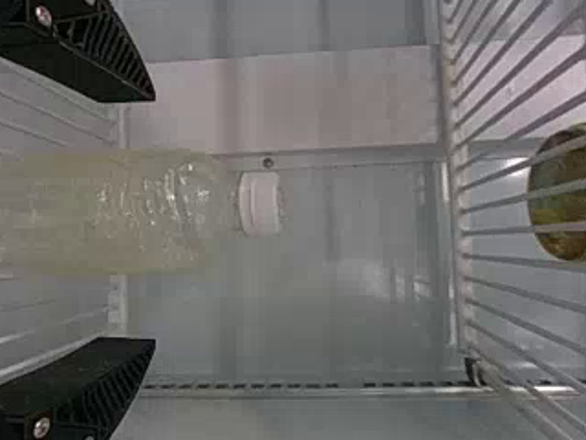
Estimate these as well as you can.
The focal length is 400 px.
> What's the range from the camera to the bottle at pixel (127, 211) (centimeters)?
about 17.8 cm
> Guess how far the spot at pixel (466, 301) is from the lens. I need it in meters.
about 0.301 m
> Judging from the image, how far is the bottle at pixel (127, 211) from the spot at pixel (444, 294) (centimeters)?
about 25.8 cm
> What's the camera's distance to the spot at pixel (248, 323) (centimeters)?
about 33.9 cm
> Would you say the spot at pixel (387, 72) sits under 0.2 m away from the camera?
no
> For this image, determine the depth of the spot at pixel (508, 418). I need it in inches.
about 9.5 in
